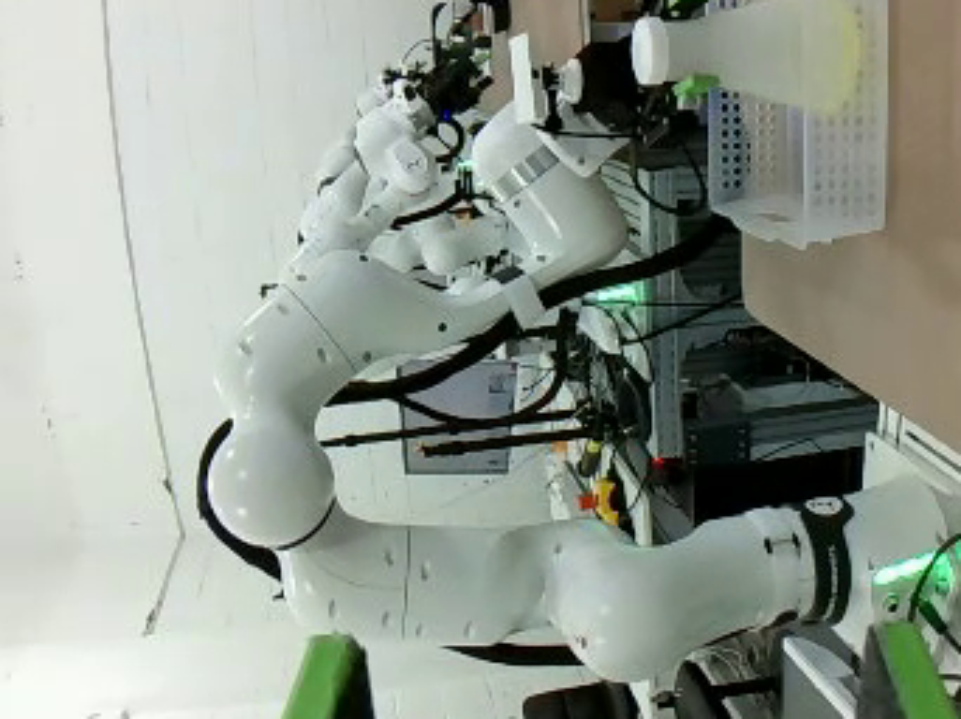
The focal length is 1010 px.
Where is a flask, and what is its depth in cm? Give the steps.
Location: (790, 43)
Endpoints: (633, 54), (864, 54)
Span in pixels = 864 − 633 = 231 px
Actual span ≈ 17.6 cm
Distance from the camera = focal length × actual span ÷ span in pixels = 1010 × 17.6 ÷ 231 = 77.0 cm
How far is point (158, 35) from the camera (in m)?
4.274
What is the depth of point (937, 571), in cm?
93.4
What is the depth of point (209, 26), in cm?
431.1
